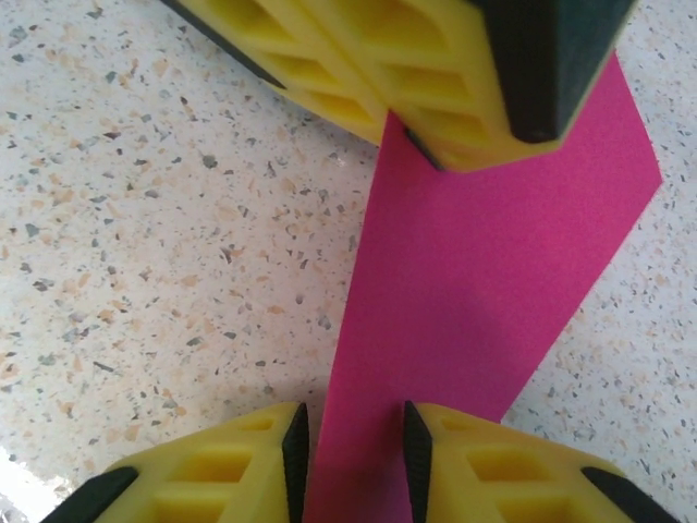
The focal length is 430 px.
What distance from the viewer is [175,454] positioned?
0.066 meters

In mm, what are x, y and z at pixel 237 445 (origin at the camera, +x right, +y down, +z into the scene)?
(-18, 29, 69)

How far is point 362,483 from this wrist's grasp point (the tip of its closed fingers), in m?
0.014

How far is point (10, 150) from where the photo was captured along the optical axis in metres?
0.094

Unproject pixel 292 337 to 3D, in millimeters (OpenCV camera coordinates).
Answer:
(-14, 18, 107)

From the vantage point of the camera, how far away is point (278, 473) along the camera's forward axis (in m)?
0.064

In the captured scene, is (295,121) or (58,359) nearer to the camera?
(58,359)

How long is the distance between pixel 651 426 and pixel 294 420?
12.5cm

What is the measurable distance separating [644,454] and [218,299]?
14.0cm

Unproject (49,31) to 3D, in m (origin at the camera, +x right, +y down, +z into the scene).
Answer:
(-0.072, -0.056, 0.101)

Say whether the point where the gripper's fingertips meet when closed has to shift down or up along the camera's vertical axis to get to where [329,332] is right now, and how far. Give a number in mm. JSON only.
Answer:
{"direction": "up", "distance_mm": 17}

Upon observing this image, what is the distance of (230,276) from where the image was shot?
10.5cm

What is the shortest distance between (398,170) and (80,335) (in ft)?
0.251

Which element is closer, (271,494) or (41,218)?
(271,494)

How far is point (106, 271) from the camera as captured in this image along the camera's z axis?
0.315ft

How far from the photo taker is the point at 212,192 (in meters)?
0.107

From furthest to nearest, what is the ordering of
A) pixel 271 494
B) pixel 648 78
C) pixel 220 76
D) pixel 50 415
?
pixel 648 78 > pixel 220 76 > pixel 50 415 > pixel 271 494

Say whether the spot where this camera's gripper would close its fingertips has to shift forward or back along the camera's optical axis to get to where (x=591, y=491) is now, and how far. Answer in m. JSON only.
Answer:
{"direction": "back", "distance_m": 0.038}

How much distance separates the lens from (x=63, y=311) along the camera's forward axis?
92 mm

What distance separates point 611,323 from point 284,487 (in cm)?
12.2

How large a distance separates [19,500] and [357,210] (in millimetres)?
98

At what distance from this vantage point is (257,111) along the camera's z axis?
4.50 inches

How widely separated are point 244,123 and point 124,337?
0.061m

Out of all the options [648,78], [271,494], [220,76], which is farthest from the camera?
[648,78]

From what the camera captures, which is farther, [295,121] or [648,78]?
[648,78]

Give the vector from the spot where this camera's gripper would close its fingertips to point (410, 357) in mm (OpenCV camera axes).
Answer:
(12, -14, 3)

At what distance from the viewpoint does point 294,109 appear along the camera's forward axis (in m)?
0.118
